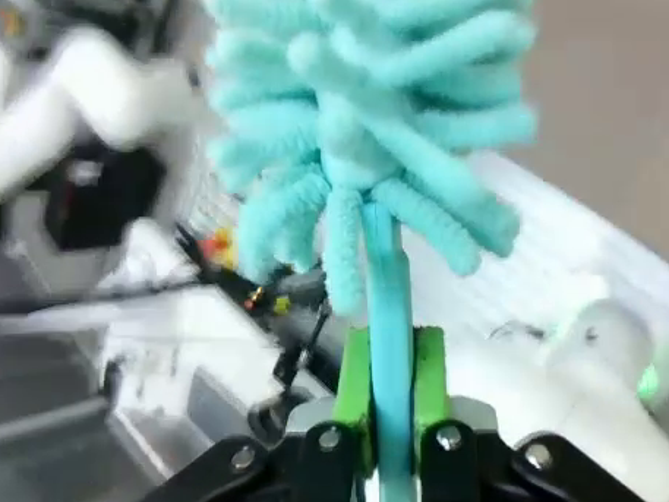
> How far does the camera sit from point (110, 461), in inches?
Approximately 107.5 inches.
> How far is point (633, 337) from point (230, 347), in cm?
Straight line: 72.7 centimetres.
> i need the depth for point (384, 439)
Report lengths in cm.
It's about 11.9 centimetres away.
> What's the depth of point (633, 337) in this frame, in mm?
It's roughly 623 millimetres from the lens.
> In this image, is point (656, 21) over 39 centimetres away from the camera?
yes
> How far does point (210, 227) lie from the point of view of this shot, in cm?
About 117.1 centimetres from the camera.
